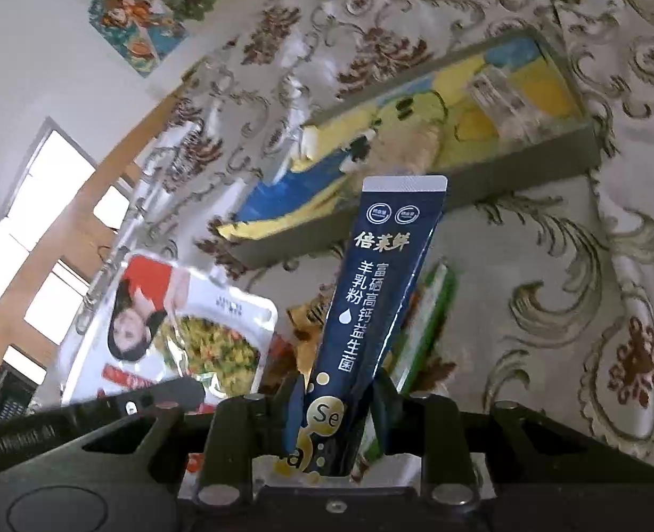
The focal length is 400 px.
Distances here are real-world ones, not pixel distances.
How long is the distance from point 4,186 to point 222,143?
179.0 centimetres

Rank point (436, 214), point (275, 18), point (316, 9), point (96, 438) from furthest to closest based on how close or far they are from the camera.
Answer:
point (275, 18), point (316, 9), point (436, 214), point (96, 438)

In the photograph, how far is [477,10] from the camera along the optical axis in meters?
0.477

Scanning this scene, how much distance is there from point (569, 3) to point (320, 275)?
0.446m

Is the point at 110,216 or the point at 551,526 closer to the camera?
the point at 551,526

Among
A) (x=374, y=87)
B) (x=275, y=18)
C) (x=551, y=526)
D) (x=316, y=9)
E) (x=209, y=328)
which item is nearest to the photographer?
(x=551, y=526)

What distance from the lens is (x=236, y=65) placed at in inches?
29.25

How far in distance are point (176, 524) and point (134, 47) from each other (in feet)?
4.844

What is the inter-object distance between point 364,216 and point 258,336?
0.094 m

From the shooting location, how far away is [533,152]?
23.5 cm

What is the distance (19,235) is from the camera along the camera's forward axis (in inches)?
69.49

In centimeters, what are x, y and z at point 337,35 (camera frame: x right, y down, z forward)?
(1.5, -40.1, 60.9)

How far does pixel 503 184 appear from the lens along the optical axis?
26.1cm

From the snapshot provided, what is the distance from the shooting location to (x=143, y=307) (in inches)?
7.64

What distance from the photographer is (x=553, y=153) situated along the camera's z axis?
9.02 inches

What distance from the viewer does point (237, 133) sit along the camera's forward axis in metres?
0.667

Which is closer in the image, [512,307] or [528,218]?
[512,307]

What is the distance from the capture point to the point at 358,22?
59.6 centimetres

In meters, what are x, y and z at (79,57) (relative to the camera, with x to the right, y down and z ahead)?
(-0.923, -0.784, 1.117)

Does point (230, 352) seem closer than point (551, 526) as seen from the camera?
No

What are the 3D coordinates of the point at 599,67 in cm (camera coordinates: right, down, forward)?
(23.6, -17.8, 25.6)

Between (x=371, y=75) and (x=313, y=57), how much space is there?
12.4 cm

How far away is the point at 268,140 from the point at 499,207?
43.2 centimetres
